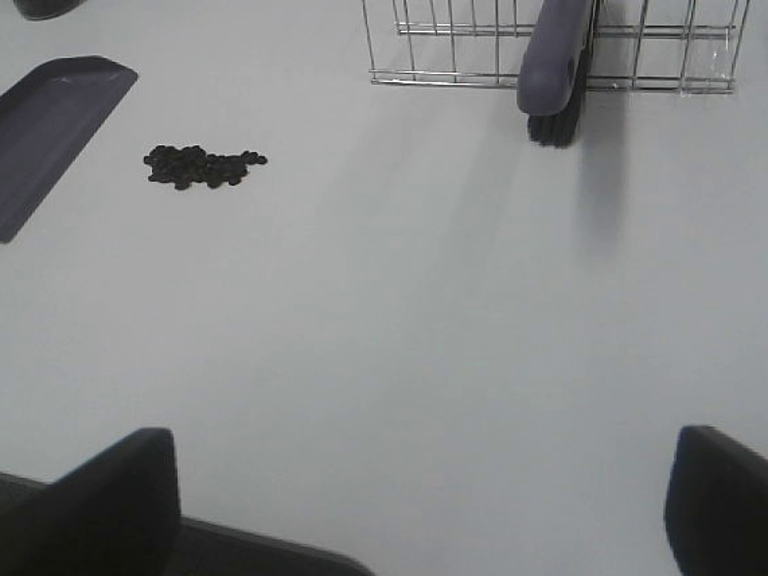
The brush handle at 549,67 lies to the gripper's right.
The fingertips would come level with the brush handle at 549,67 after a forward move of 27 cm.
